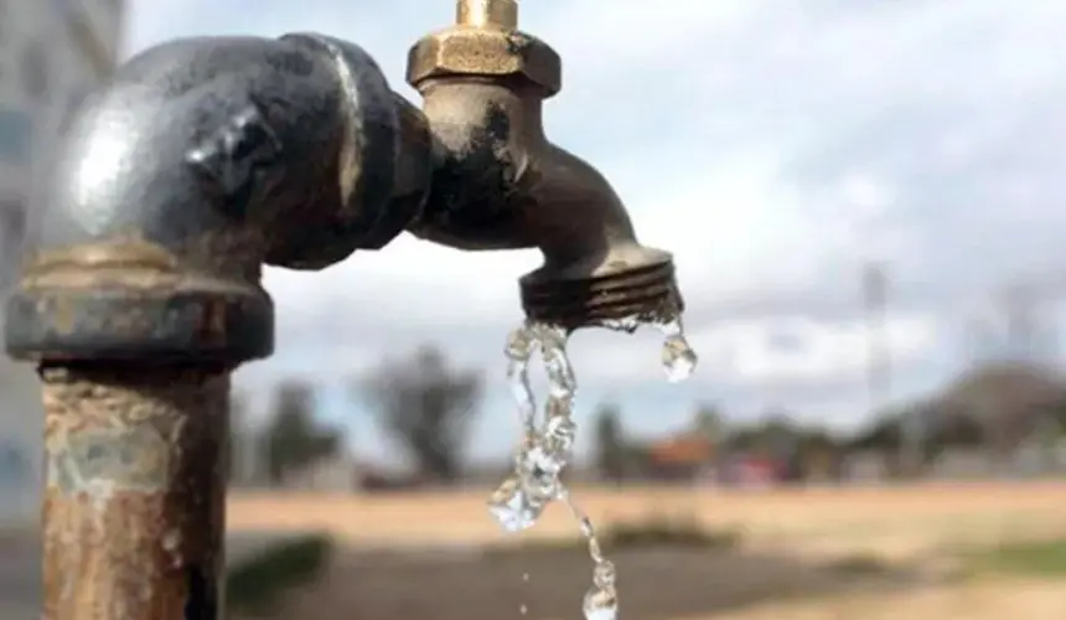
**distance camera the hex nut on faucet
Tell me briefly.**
About 14.7 in.

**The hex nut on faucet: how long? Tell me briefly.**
Maybe 1.0 in.

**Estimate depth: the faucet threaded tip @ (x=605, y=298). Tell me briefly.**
15.1 in, roughly.

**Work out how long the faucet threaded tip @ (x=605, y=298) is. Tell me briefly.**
I'd guess 1.1 in.

